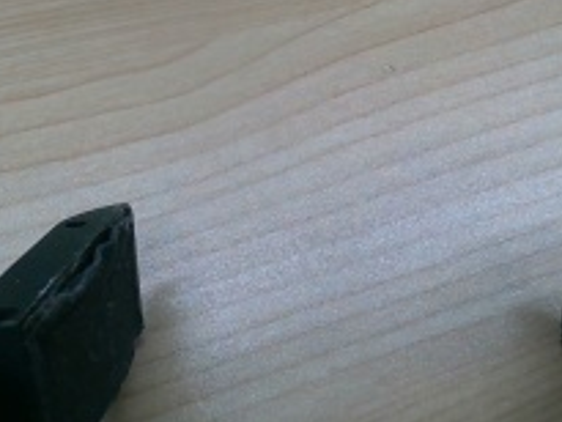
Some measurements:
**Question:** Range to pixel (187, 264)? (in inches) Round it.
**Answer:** around 4 inches

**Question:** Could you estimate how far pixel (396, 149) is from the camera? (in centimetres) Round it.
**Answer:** around 12 centimetres

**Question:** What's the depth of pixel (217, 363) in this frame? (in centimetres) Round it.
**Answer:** around 10 centimetres

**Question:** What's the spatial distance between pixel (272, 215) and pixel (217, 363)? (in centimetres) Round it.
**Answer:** around 3 centimetres

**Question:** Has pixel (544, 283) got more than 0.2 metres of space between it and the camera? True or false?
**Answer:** false

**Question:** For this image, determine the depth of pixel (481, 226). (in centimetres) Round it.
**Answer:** around 11 centimetres

